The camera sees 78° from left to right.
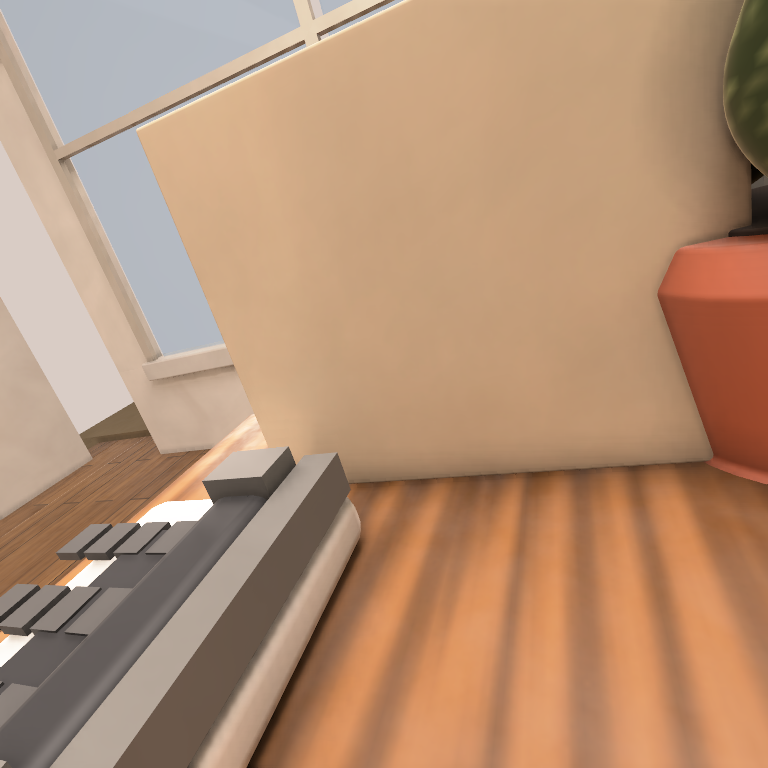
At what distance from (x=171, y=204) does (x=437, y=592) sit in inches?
14.94

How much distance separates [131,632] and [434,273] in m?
0.298

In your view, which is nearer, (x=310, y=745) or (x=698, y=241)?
(x=310, y=745)

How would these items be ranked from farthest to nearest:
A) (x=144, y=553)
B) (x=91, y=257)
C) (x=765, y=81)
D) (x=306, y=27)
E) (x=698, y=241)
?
1. (x=91, y=257)
2. (x=306, y=27)
3. (x=144, y=553)
4. (x=698, y=241)
5. (x=765, y=81)

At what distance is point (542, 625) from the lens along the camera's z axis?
0.276 meters

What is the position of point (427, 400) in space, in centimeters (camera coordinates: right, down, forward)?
(3.8, 1.4, 41.3)

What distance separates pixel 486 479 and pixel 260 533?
0.214 m

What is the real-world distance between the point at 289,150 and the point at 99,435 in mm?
3748

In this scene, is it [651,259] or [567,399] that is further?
[567,399]

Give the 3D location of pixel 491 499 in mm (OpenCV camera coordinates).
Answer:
(90, 97, 396)

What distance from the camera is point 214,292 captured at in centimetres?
43.3

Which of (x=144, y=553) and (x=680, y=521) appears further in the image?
(x=144, y=553)

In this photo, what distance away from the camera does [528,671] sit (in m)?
0.253

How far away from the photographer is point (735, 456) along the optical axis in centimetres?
34.0

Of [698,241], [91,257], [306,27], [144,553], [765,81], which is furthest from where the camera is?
[91,257]

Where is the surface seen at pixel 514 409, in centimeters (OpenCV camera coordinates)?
(10.8, 2.1, 39.2)

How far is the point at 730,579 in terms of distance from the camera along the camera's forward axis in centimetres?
26.9

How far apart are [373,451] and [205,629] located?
9.60 inches

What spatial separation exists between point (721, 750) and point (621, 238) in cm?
27.9

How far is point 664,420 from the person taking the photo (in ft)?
1.177

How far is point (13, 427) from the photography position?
276.2 centimetres

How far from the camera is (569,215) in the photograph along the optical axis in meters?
0.321

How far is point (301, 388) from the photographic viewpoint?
0.448 meters
